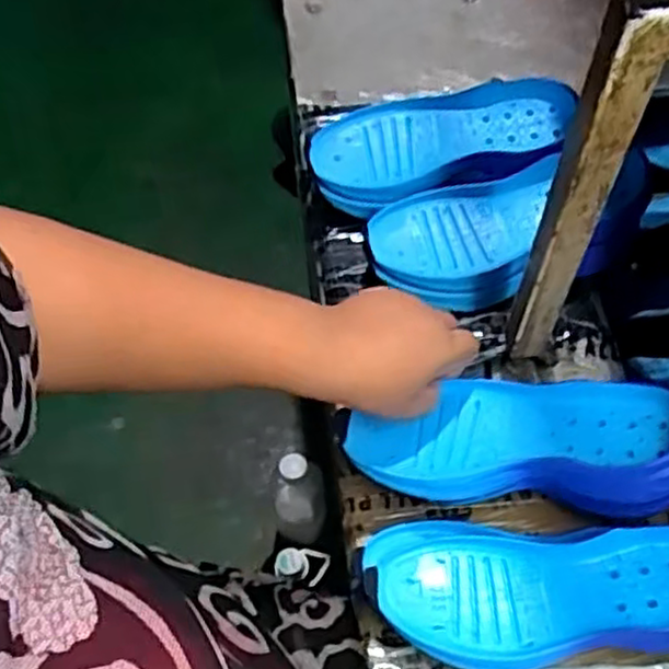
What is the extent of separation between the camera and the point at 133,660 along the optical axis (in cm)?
23.4

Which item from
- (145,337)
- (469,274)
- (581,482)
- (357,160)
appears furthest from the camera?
(357,160)

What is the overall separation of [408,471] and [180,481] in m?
0.909

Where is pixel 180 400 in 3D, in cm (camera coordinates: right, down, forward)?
(-27.6, 12.2, 142.8)

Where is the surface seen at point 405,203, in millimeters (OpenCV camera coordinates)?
(61, -108, 672)

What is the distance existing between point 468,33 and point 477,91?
0.653 feet

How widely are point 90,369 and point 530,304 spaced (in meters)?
0.283

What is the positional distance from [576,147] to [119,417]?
3.807ft

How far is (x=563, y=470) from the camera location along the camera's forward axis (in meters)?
0.491

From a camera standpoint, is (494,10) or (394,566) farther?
(494,10)

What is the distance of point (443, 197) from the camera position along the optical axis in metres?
0.671

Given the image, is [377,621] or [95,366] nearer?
[95,366]

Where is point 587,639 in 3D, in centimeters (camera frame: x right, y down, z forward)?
(15.8, 19.0, 46.7)

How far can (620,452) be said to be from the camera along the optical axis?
490mm

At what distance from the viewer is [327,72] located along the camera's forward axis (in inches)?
32.02

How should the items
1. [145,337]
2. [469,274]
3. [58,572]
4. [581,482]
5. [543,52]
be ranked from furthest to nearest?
[543,52] → [469,274] → [581,482] → [145,337] → [58,572]

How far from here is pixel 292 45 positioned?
2.863ft

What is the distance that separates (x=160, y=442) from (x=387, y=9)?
33.16 inches

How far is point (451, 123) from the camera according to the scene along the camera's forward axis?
709 mm

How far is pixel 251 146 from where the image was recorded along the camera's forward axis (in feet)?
5.647

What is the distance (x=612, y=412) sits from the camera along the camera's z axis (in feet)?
1.667

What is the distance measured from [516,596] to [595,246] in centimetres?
30.0

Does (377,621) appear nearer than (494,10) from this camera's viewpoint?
Yes
